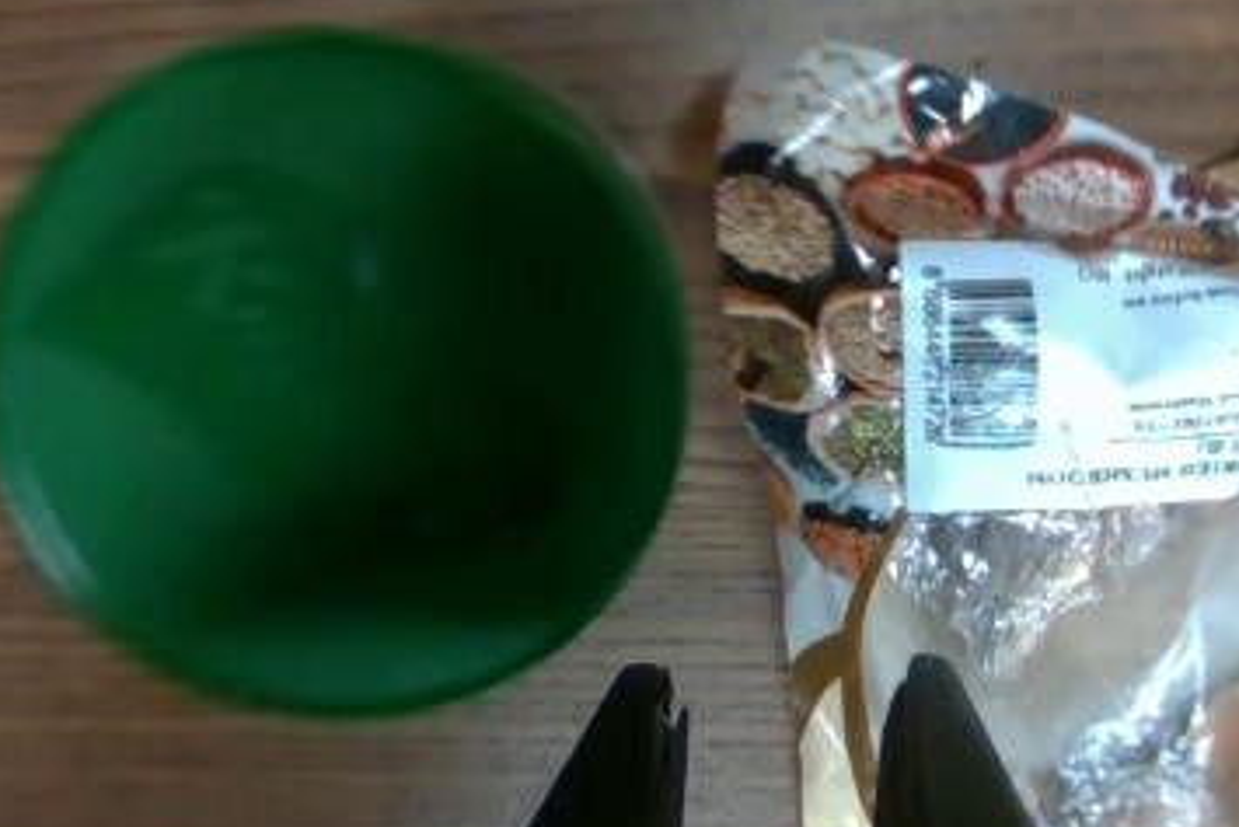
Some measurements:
[request] How much is the width of the barcode label at <985, 305>?
[reply] 1 cm.
[request] If you measured the barcode label at <985, 305> with a tape, what would you get along its longest side?
[reply] 2 cm.
[request] Estimate the distance between the camera and the barcode label at <985, 305>.
[reply] 15 cm.
